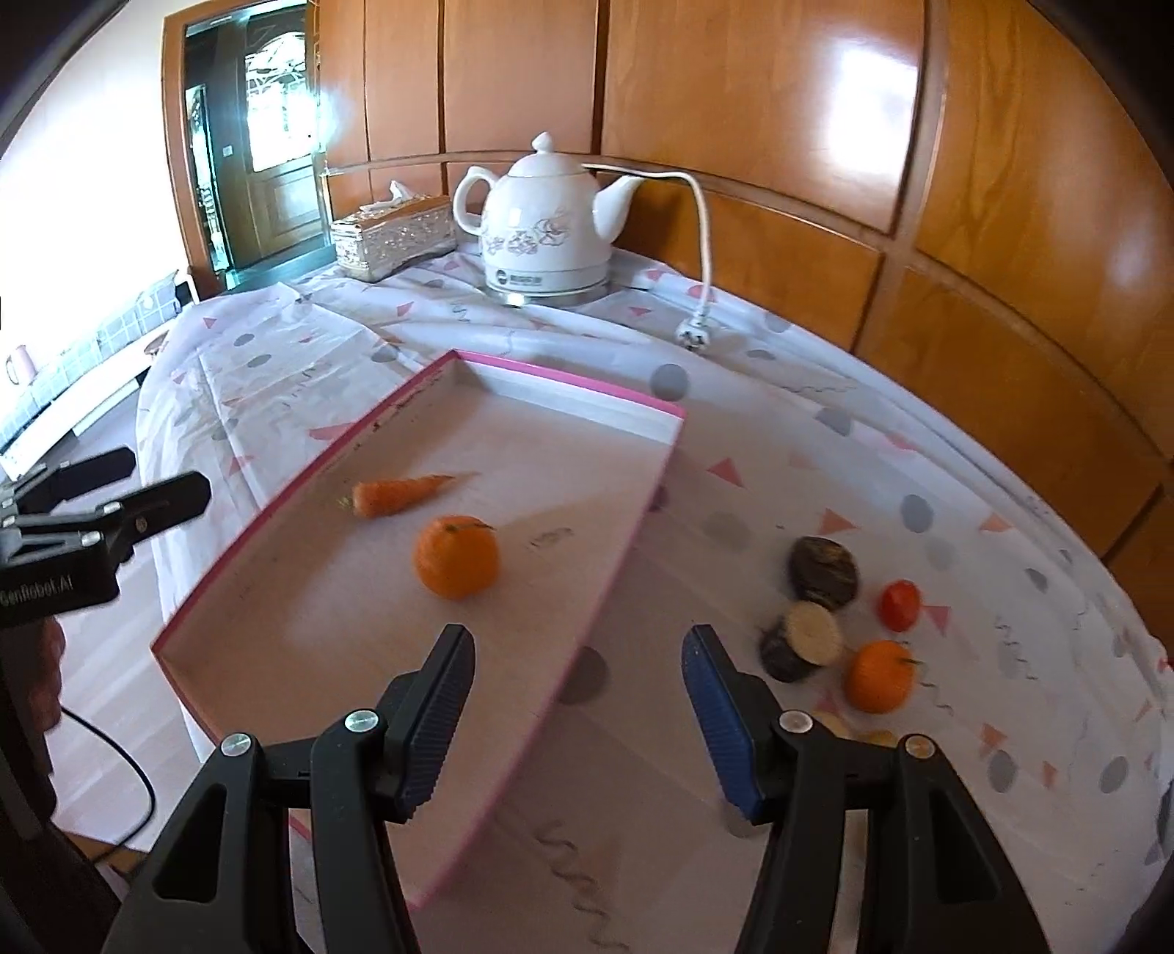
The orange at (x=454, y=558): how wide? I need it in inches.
1.6 inches
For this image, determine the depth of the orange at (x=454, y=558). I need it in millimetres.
197 millimetres
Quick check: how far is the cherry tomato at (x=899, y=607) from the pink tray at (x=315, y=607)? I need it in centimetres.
32.5 centimetres
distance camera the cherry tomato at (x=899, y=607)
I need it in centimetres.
20.9 centimetres
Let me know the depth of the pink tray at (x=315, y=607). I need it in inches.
8.1 inches
